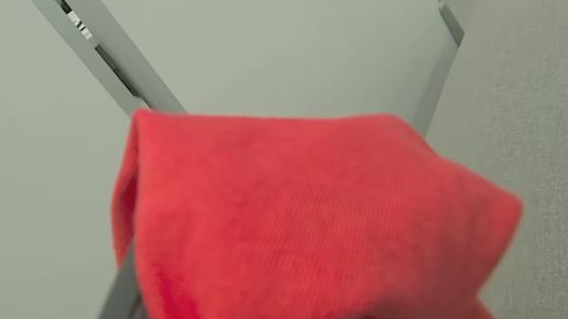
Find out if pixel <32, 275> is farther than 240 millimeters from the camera yes
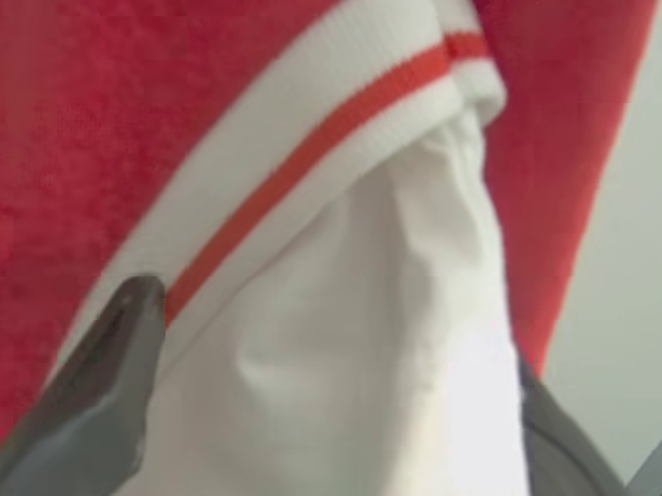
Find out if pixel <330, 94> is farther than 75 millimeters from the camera yes
